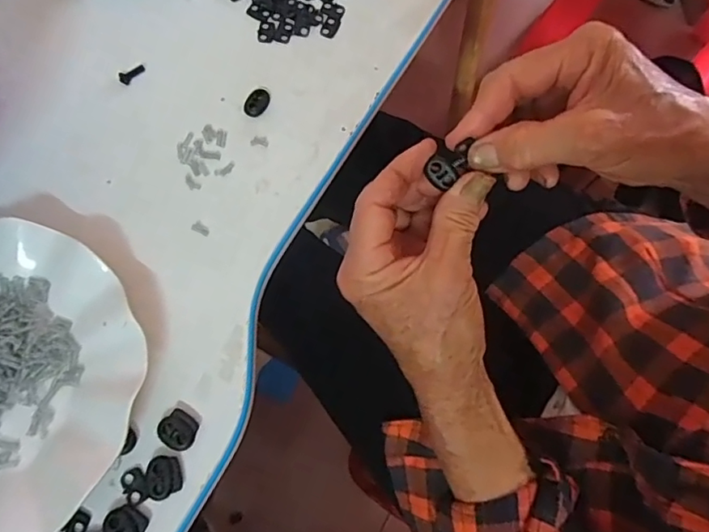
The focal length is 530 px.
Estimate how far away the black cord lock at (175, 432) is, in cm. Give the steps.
Edge pixels: (189, 413), (166, 446)
True span ≈ 2.3 cm
Span in pixels = √((189 - 166)² + (446 - 413)²) = 40 px
Distance = focal length × true span / span in pixels = 530 × 2.3 / 40 = 30.5 cm
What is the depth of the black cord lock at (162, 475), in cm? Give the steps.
Edge pixels: (162, 455), (162, 500)
True span ≈ 2.5 cm
Span in pixels = 500 - 455 = 45 px
Distance = focal length × true span / span in pixels = 530 × 2.5 / 45 = 29.4 cm
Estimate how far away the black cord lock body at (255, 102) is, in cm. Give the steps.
Edge pixels: (257, 88), (257, 117)
True span ≈ 2.0 cm
Span in pixels = 117 - 88 = 29 px
Distance = focal length × true span / span in pixels = 530 × 2.0 / 29 = 36.6 cm
